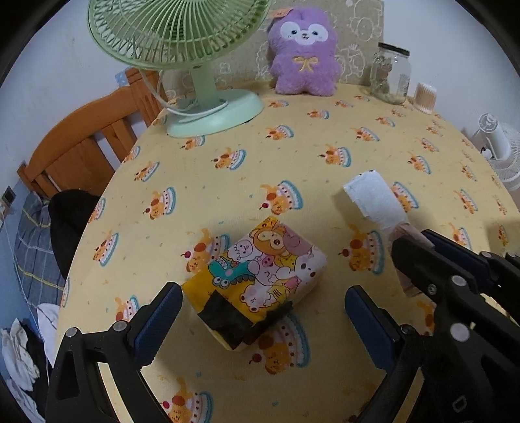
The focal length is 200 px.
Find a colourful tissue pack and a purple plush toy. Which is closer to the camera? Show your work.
Colourful tissue pack: at (252, 285), depth ≈ 10.4 cm
Purple plush toy: at (313, 69), depth ≈ 27.6 cm
Compare the depths: 10.4 < 27.6
Closer to the camera: colourful tissue pack
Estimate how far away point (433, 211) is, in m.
0.145
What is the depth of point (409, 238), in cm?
8.2
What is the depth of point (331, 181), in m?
0.178
